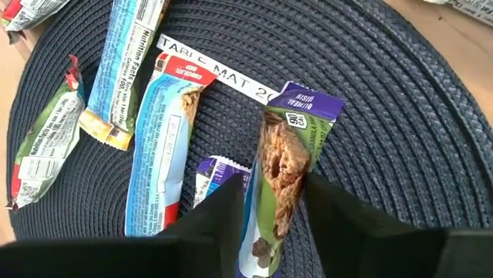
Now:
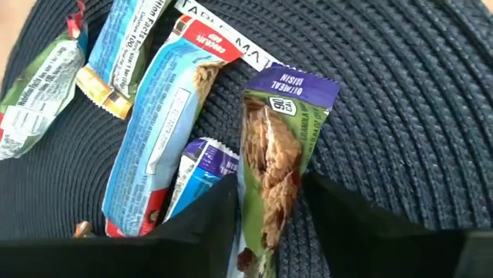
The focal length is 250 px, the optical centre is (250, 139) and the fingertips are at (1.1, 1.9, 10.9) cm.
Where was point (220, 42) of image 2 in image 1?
[196, 71]
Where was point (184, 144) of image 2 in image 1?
[184, 161]
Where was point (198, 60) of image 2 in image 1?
[181, 89]
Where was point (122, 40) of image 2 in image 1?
[114, 84]
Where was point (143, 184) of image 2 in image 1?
[157, 203]
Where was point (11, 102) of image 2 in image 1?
[25, 153]
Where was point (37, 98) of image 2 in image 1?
[46, 146]
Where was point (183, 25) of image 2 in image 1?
[163, 62]
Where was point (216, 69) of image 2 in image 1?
[197, 94]
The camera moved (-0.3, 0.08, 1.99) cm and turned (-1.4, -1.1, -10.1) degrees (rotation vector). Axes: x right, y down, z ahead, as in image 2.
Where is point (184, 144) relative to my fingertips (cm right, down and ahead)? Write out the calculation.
Same point in image 1: (184, 161)
Lens distortion: small
Corrected for the turn = (184, 161) rotated by (1.4, 1.1, 10.1) degrees = (187, 143)
Parallax in x = 187 − 184 = 3 px, too small to triangulate
Depth by eye ≈ 11.5 cm
Right of the camera = (x − centre x) × depth / focal length = (184 − 250) × 11.5 / 250 = -3.0 cm
Down from the camera = (y − centre y) × depth / focal length = (144 − 139) × 11.5 / 250 = 0.2 cm
Offset = (right, down, depth) − fingertips = (-3.0, 0.2, 11.5) − (1.1, 1.9, 10.9) = (-4.1, -1.7, 0.6) cm
Would the fingertips close on that exact spot? maybe
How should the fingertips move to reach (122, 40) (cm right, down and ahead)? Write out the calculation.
Same point in image 1: (114, 84)
Lens distortion: small
Corrected for the turn = (114, 84) rotated by (1.4, 1.1, 10.1) degrees = (131, 56)
Parallax in y = 56 − 40 = 16 px
Pixels from centre = 56 − 139 = -83 px
Depth = (focal length × move down − pixels from centre × move ahead) / parallax = (250 × 0.08 − (-83) × 1.99) / 16 = (20 − (-165.17)) / 16 = 185.17 / 16 = 11.6 cm
Right of the camera = (x − centre x) × depth / focal length = (122 − 250) × 11.6 / 250 = -5.9 cm
Down from the camera = (y − centre y) × depth / focal length = (40 − 139) × 11.6 / 250 = -4.6 cm
Offset = (right, down, depth) − fingertips = (-5.9, -4.6, 11.6) − (1.1, 1.9, 10.9) = (-7.0, -6.5, 0.7) cm
Would the fingertips close on that exact spot? no
